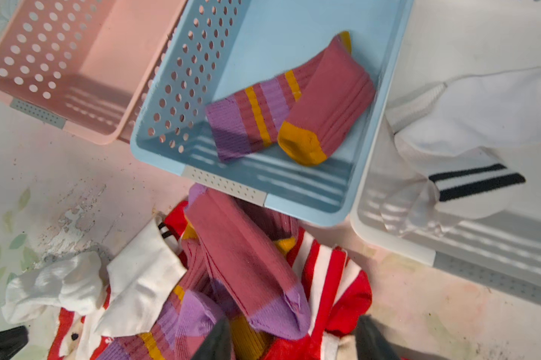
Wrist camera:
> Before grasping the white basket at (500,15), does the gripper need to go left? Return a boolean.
False
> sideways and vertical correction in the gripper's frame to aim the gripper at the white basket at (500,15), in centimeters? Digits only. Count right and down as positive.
[24, -12]
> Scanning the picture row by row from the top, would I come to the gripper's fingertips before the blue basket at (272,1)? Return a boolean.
False
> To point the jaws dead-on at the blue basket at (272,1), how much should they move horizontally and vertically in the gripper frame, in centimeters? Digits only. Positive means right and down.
[-2, -14]
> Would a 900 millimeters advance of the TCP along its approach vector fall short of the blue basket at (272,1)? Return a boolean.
False
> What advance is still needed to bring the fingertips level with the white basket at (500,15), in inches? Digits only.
11
